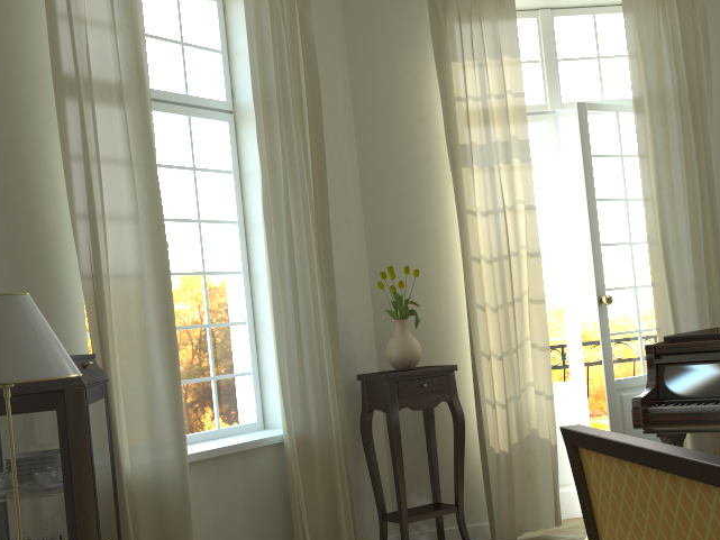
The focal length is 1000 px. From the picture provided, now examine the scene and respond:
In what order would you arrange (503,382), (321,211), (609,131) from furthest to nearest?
(609,131) → (503,382) → (321,211)

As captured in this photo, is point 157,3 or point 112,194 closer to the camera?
point 112,194

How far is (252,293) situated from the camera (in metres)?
5.75

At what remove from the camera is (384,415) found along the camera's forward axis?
6.11 m

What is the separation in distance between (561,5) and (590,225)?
1.53m

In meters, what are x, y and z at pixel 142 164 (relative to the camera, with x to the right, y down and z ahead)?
(-0.99, -0.48, 4.55)

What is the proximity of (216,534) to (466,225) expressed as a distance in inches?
95.7

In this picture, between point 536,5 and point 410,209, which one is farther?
point 536,5

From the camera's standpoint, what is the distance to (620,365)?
6.41 m

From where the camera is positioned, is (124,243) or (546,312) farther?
(546,312)

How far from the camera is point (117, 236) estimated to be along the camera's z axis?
4.45 metres

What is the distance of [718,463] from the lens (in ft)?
5.48

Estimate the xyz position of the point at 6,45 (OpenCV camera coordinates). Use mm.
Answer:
(-1510, -957, 4303)

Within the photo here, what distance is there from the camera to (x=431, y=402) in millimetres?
5700

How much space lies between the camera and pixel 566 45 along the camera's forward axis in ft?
22.2

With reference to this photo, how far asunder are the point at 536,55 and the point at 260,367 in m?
2.85

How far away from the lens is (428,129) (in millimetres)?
6277

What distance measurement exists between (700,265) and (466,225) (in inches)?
59.6

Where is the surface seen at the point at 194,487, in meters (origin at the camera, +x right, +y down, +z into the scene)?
(-0.81, 1.07, 4.84)

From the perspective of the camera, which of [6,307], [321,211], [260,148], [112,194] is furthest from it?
[321,211]

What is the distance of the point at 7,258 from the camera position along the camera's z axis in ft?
13.7

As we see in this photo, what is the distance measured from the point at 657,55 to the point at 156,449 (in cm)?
399

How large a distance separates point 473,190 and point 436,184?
0.28 metres
